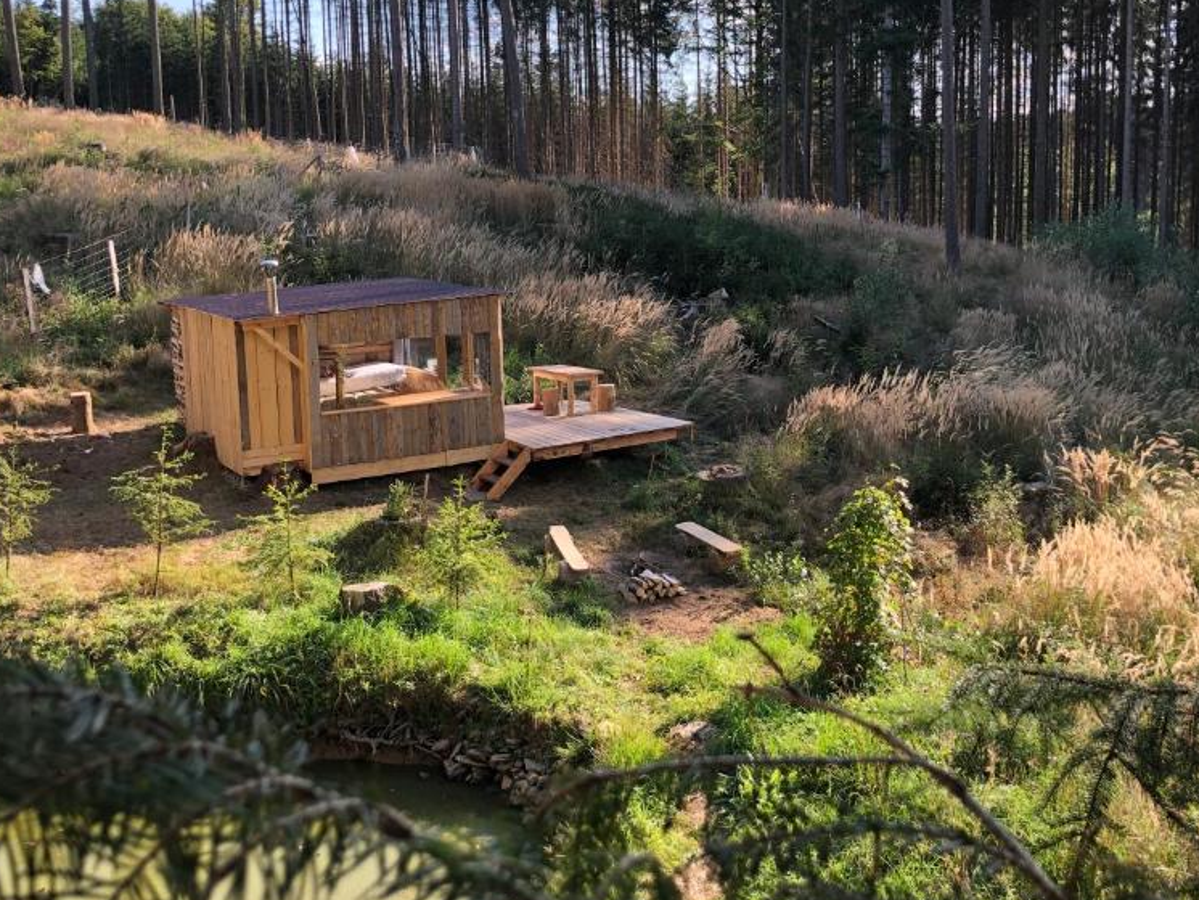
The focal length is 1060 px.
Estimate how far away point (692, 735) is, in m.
6.03
